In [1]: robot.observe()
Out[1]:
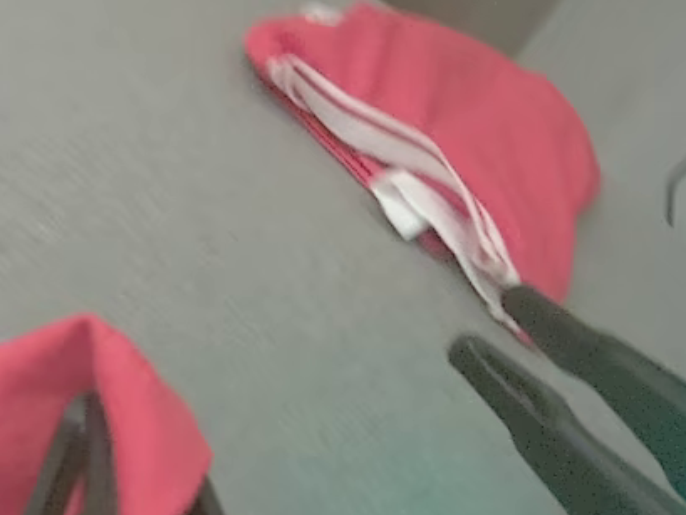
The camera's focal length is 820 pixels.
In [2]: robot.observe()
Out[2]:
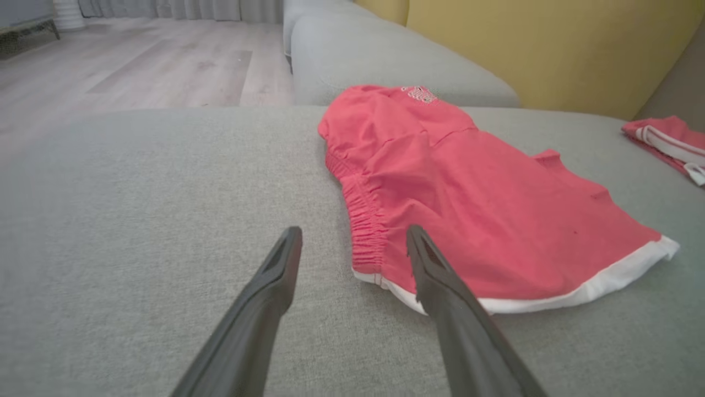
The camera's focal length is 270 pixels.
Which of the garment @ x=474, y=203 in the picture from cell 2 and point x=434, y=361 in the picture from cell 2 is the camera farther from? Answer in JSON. {"answer": "garment @ x=474, y=203 in the picture from cell 2"}
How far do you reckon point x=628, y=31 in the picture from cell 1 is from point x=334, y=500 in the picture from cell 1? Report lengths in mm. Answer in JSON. {"answer_mm": 808}
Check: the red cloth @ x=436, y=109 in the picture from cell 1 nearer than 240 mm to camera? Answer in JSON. {"answer": false}
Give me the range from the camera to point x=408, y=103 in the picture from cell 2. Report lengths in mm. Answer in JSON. {"answer_mm": 322}
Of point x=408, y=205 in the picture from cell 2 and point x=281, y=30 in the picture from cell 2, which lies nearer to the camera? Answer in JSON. {"answer": "point x=408, y=205 in the picture from cell 2"}
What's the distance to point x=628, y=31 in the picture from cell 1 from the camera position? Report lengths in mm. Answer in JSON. {"answer_mm": 984}
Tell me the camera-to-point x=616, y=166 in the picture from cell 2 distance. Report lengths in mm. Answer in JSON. {"answer_mm": 321}
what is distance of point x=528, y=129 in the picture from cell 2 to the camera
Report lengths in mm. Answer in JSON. {"answer_mm": 377}
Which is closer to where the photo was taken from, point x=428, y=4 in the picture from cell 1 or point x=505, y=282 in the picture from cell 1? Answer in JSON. {"answer": "point x=505, y=282 in the picture from cell 1"}
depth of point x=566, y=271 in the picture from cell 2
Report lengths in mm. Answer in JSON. {"answer_mm": 183}
